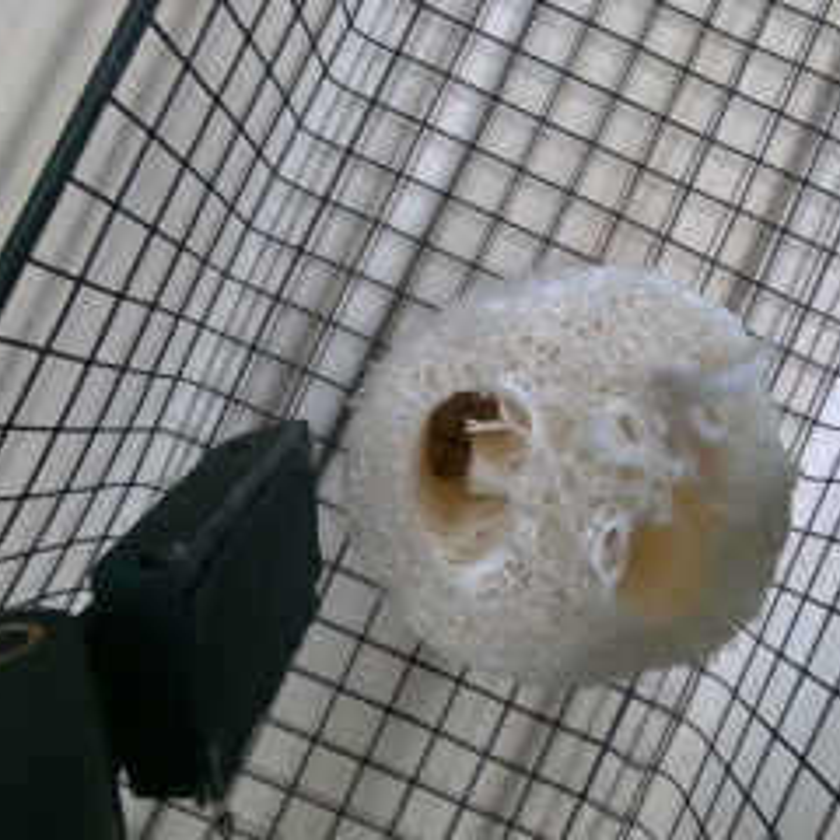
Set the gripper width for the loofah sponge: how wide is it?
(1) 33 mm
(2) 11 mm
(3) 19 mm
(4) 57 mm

4

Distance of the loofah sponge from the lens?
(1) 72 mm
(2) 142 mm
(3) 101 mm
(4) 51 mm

3

